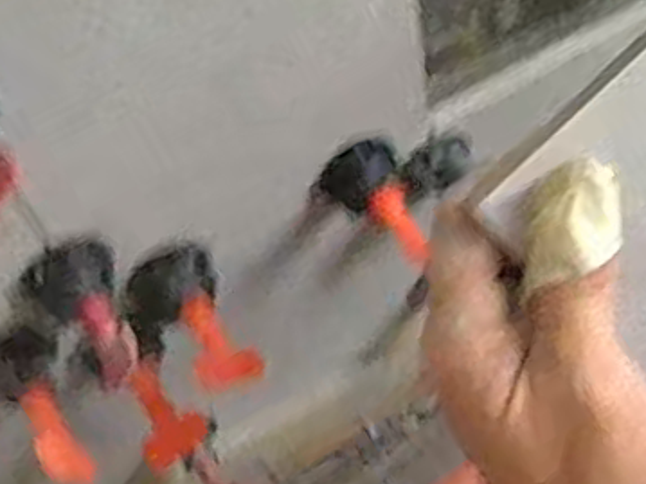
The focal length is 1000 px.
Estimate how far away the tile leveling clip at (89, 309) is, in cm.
34.5
